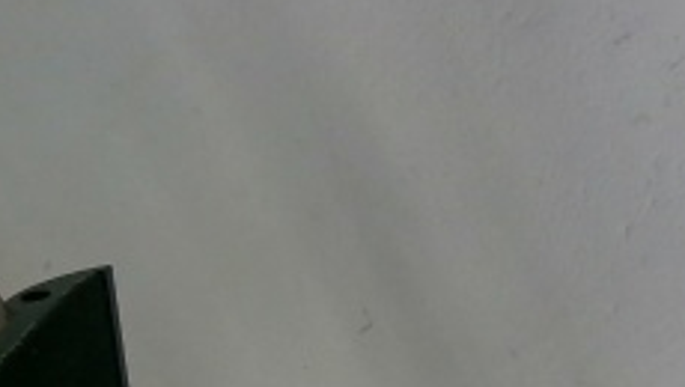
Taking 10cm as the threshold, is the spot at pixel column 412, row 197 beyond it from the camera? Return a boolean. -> true
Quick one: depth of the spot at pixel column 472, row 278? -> The spot at pixel column 472, row 278 lies at roughly 22cm from the camera.
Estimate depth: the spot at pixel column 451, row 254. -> Seen from the camera, the spot at pixel column 451, row 254 lies at a depth of 22cm.
